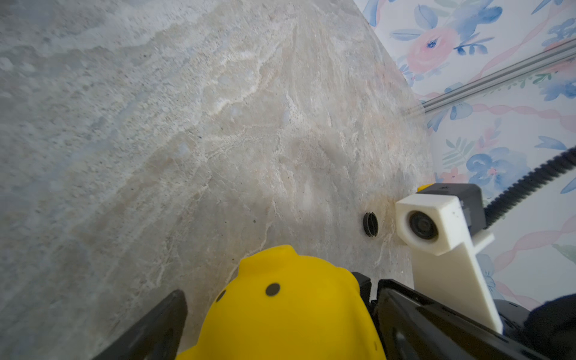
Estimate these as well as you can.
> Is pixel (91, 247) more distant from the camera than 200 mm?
no
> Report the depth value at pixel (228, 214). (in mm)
161 mm
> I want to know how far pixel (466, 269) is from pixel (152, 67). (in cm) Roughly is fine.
24 cm
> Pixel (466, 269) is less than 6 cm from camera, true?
no
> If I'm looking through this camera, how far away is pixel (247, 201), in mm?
174 mm
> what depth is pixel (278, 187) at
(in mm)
201 mm
